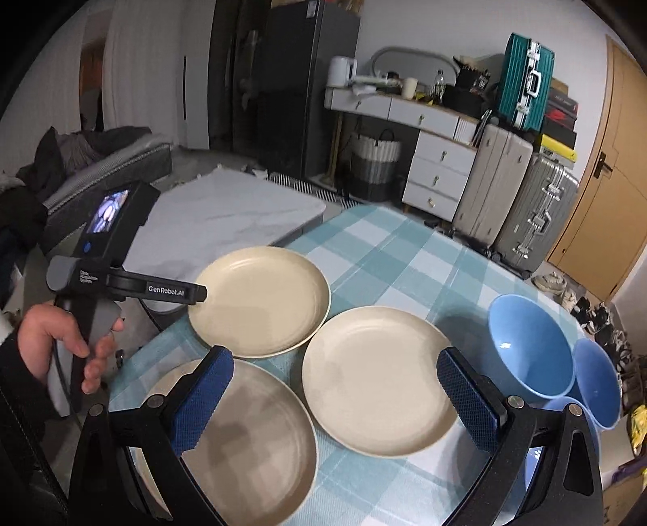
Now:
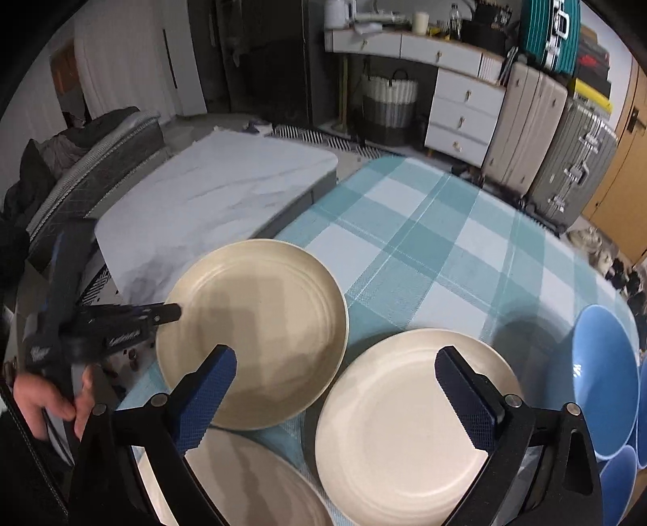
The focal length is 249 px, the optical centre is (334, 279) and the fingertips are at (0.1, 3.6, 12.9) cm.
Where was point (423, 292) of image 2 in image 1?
[382, 292]
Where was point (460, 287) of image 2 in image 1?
[409, 291]
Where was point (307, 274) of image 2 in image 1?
[302, 272]
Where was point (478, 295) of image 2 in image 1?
[423, 297]
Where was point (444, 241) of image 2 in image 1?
[400, 262]
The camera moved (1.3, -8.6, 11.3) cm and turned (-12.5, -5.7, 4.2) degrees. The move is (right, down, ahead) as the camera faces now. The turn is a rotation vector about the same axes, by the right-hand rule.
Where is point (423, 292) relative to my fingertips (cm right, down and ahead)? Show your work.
Same point in image 1: (382, 292)
Lens distortion: small
Corrected for the turn = (382, 292) rotated by (12.5, 5.7, -4.2) degrees = (408, 232)
Parallax in y = 232 - 292 = -60 px
Pixels from centre = 232 - 279 = -47 px
Depth = (focal length * move down - pixels from centre * move ahead) / parallax = (249 * (-8.6) - (-47) * 11.3) / (-60) = (-2141.4 - (-531.1)) / (-60) = -1610.3 / (-60) = 26.8 cm
Right of the camera ~ 10.1 cm
Down from the camera ~ 1.5 cm
Offset = (right, down, depth) - fingertips = (10.1, 1.5, 26.8) - (0.1, 3.6, 12.9) = (10.0, -2.1, 13.9) cm
Between the fingers? no
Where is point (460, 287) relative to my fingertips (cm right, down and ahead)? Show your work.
Same point in image 1: (409, 291)
Lens distortion: small
Corrected for the turn = (409, 291) rotated by (12.5, 5.7, -4.2) degrees = (437, 229)
Parallax in y = 229 - 287 = -58 px
Pixels from centre = 229 - 279 = -50 px
Depth = (focal length * move down - pixels from centre * move ahead) / parallax = (249 * (-8.6) - (-50) * 11.3) / (-58) = (-2141.4 - (-565)) / (-58) = -1576.4 / (-58) = 27.2 cm
Right of the camera ~ 15.1 cm
Down from the camera ~ 0.9 cm
Offset = (right, down, depth) - fingertips = (15.1, 0.9, 27.2) - (0.1, 3.6, 12.9) = (15.0, -2.7, 14.3) cm
Between the fingers? no
